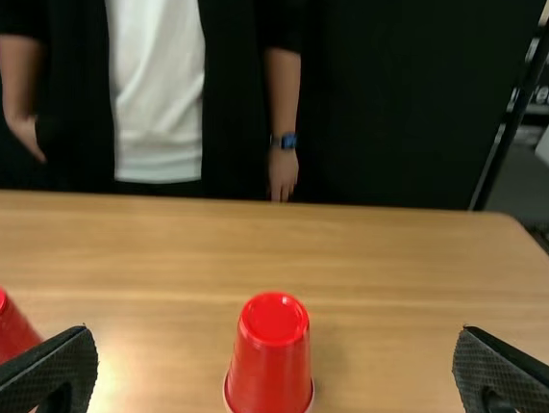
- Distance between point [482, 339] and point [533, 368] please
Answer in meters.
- ~0.014 m
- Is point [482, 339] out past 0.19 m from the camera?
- no
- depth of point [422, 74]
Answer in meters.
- 0.857 m or so.
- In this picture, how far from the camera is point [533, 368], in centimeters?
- The depth is 6.7 cm.
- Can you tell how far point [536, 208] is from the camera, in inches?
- About 60.0 in.
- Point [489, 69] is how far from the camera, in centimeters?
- 86.6 cm.
